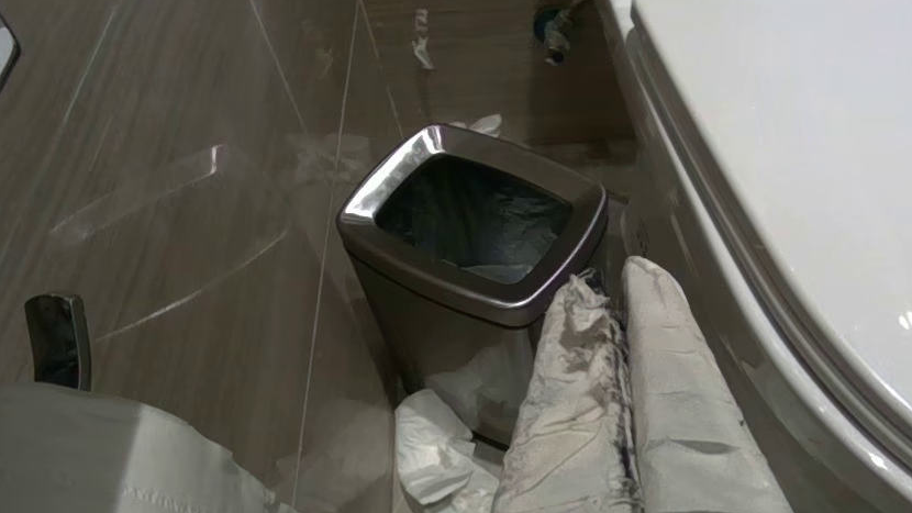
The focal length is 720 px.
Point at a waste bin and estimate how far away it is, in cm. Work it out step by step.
Location: (473, 220)
Edges: (402, 376), (508, 143)
Size in pixels = √((508 - 402)² + (376 - 143)²) = 256 px
True size ≈ 28.0 cm
Depth = focal length · true size / size in pixels = 720 · 28.0 / 256 = 78.8 cm
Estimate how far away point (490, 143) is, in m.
0.70
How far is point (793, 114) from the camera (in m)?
0.46
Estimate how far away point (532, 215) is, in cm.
71.5
